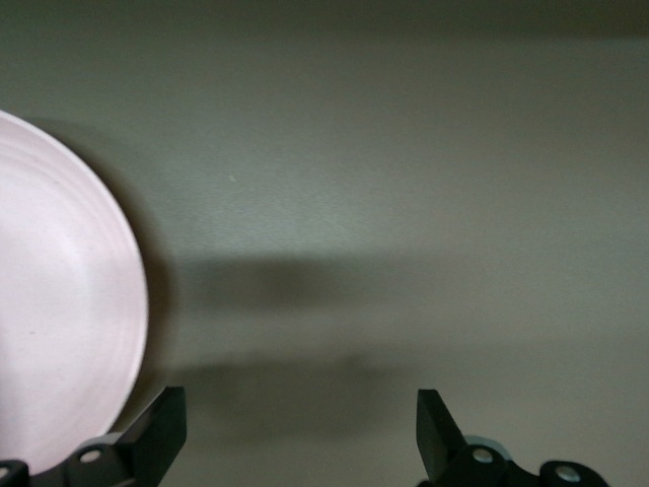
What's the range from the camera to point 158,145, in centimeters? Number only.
21.2
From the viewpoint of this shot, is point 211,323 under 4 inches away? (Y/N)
N
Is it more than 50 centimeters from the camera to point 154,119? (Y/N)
N
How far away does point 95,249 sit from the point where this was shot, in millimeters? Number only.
199
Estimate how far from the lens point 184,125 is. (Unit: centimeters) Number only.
21.4
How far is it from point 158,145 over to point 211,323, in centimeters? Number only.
10.0
